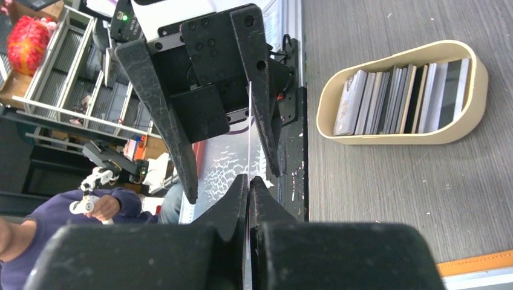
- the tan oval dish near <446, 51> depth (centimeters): 27
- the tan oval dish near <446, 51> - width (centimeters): 11
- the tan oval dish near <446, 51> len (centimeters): 19
